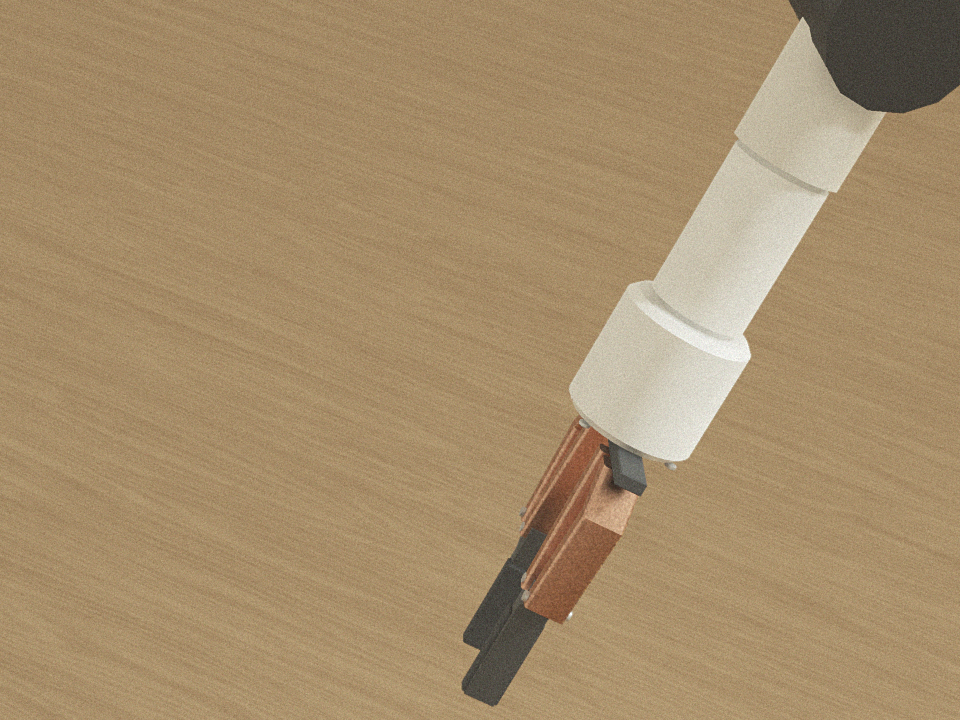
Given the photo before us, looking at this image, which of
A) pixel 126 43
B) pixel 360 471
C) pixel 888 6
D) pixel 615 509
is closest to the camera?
pixel 888 6

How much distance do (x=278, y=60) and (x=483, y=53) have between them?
50.3 centimetres

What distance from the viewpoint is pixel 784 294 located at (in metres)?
3.636

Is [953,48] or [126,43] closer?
[953,48]

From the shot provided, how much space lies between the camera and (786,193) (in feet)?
2.320

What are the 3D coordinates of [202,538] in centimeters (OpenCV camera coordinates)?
(-41.7, 26.8, 278.8)

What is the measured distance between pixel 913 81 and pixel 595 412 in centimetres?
17.7

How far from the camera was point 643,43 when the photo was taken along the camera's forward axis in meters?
4.565

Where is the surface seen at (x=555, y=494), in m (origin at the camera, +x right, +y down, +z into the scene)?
(0.032, 0.058, 0.797)

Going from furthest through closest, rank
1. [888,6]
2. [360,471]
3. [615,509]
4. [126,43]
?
[126,43] > [360,471] > [615,509] > [888,6]

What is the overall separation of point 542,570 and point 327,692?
6.101ft

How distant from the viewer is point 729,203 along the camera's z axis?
2.345 ft

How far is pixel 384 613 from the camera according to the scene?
8.873ft

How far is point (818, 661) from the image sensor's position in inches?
108.20

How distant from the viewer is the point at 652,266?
143.94 inches

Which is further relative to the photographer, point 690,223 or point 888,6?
point 690,223

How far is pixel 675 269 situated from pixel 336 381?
8.104 feet

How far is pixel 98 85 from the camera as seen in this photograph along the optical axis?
13.040 feet

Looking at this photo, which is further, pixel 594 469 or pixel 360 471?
pixel 360 471

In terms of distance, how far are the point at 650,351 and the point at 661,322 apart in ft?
0.040

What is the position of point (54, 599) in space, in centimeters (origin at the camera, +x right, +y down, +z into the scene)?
(-60.5, 34.0, 263.3)

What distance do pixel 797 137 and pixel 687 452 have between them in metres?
0.138

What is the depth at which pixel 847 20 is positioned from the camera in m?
0.667
